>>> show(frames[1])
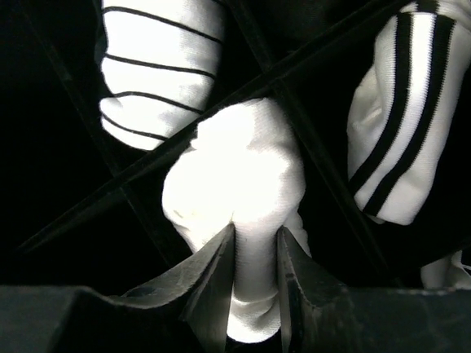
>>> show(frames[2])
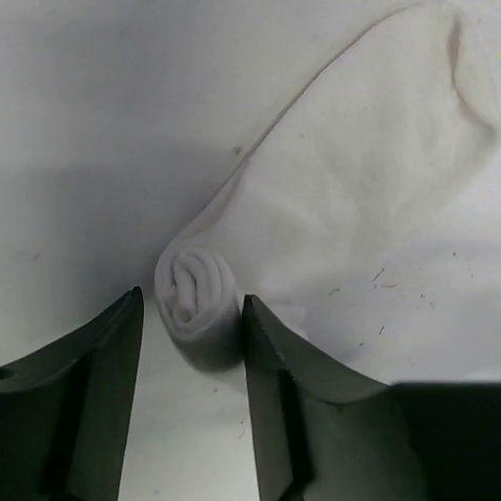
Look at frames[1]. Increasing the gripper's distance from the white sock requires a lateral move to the right.
